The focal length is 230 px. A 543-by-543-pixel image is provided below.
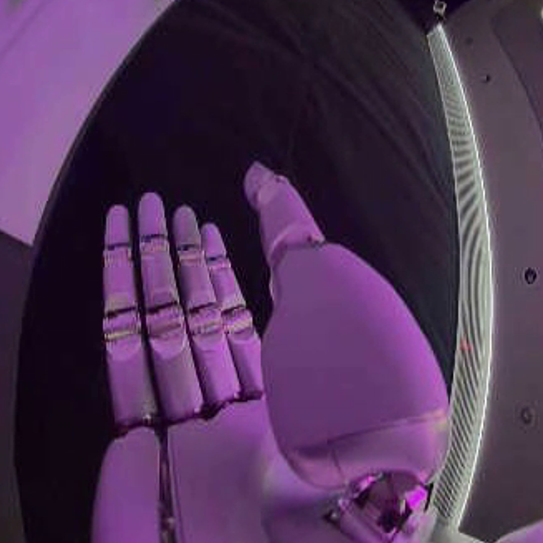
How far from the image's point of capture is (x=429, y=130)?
1217 millimetres

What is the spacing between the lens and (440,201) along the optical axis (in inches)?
46.68

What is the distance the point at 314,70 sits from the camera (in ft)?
2.376

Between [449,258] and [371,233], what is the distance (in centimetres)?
85.1

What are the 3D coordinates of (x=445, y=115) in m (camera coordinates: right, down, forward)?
(1.555, -1.126, 1.436)

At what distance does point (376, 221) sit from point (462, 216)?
113.5 cm

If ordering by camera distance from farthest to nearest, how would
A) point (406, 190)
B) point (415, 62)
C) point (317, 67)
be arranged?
point (415, 62) > point (406, 190) > point (317, 67)

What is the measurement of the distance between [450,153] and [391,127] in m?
1.000

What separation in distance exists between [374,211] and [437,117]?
4.398 feet

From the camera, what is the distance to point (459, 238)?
129.9 cm

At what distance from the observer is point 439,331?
3.487 ft

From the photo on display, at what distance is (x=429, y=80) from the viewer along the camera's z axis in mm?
1384

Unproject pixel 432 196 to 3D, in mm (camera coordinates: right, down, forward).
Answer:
(986, -367, 1124)

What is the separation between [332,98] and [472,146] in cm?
150.6

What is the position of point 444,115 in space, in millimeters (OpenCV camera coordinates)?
(1540, -1126, 1444)

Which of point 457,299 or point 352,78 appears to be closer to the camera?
point 352,78

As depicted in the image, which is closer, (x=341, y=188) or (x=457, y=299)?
(x=341, y=188)

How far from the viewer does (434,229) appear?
1098 mm

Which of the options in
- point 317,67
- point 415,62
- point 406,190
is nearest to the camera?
point 317,67

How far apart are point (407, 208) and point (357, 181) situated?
0.381 m

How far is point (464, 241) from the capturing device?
4.158 feet

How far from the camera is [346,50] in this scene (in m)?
0.843

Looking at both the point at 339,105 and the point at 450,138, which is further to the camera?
the point at 450,138
